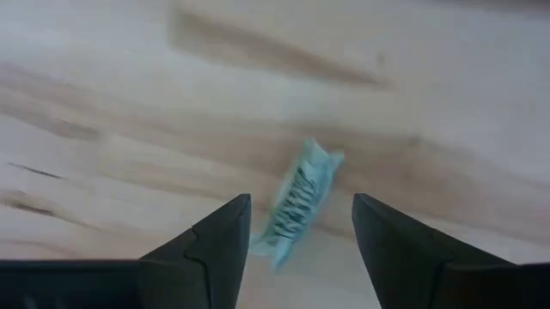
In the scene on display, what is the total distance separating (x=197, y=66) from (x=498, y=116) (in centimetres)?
13.1

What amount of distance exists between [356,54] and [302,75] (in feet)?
0.08

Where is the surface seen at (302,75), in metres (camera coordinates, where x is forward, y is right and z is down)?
(0.124, 0.011, -0.036)

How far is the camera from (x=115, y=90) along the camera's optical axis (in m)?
0.14

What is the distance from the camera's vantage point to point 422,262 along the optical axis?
65 millimetres

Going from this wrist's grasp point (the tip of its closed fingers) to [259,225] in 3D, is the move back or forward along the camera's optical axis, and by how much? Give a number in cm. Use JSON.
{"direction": "forward", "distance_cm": 2.2}

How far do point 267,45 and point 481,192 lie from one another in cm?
11.1

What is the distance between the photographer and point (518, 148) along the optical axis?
111 mm

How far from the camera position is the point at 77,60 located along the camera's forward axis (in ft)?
0.47

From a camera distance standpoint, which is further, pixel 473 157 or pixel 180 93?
pixel 180 93

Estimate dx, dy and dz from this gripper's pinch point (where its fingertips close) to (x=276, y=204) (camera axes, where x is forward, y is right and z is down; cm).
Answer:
(0.7, -1.1, 0.2)

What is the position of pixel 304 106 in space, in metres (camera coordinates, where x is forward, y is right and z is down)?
(0.125, 0.013, -0.022)

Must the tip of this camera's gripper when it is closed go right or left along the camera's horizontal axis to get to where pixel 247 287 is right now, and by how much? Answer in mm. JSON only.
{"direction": "left", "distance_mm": 25}

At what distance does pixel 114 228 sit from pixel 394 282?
0.14m

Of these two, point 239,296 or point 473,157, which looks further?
point 239,296

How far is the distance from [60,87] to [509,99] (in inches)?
8.26

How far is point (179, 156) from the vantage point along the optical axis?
0.14 metres

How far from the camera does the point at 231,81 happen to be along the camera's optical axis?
0.13 metres

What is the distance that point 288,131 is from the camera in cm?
12.6

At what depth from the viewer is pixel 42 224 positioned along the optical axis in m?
0.15

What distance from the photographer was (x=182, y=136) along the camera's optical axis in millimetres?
135

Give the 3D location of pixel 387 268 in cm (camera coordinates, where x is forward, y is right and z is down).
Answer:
(8.1, 3.2, 3.3)

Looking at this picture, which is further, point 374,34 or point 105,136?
point 105,136

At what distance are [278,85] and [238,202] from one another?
2.29 inches

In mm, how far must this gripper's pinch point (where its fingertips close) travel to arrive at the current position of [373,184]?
34
